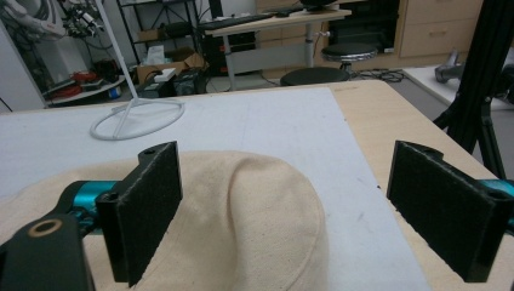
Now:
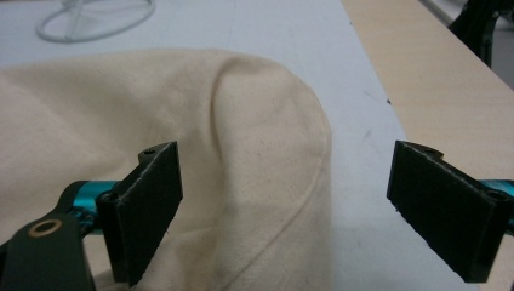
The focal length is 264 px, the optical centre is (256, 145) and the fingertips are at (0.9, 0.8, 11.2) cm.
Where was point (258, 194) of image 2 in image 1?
[262, 265]
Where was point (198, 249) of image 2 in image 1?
out of view
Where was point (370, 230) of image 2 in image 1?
out of view
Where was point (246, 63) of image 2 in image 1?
[256, 161]
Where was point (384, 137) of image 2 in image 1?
[376, 219]
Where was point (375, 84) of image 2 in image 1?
[366, 171]
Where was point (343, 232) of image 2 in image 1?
out of view
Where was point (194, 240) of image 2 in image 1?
out of view
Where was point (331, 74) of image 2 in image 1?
[329, 164]
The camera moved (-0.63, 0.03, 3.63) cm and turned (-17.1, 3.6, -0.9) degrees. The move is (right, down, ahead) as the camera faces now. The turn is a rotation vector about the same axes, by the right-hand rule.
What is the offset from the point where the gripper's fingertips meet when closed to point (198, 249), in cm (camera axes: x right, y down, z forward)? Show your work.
Same point in image 1: out of view, so can't triangulate
Depth ≈ 12.0 cm
Right of the camera = (x − centre x) × depth / focal length = (198 − 256) × 12.0 / 264 = -2.6 cm
Down from the camera = (y − centre y) × depth / focal length = (249 − 145) × 12.0 / 264 = 4.7 cm
Offset = (right, down, depth) − fingertips = (-2.6, 4.7, 12.0) − (0.9, 0.8, 11.2) = (-3.5, 3.9, 0.8) cm
Between the fingers? no
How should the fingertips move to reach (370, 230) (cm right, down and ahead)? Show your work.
Same point in image 1: out of view, so can't triangulate
Depth ≈ 12.1 cm
Right of the camera = (x − centre x) × depth / focal length = (370 − 256) × 12.1 / 264 = 5.2 cm
Down from the camera = (y − centre y) × depth / focal length = (230 − 145) × 12.1 / 264 = 3.9 cm
Offset = (right, down, depth) − fingertips = (5.2, 3.9, 12.1) − (0.9, 0.8, 11.2) = (4.3, 3.1, 0.9) cm
Between the fingers? no
